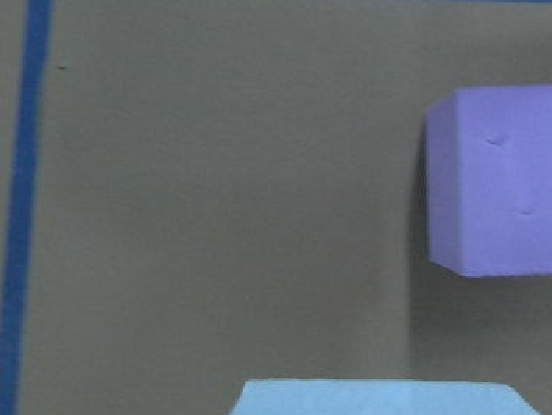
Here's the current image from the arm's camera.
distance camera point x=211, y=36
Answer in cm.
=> 30.0 centimeters
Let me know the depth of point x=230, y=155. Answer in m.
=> 0.301 meters
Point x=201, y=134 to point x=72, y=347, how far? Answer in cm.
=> 10.1 centimeters
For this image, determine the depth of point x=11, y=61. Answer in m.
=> 0.302 meters
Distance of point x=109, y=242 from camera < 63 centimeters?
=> Yes
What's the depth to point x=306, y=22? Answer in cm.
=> 29.9 centimeters
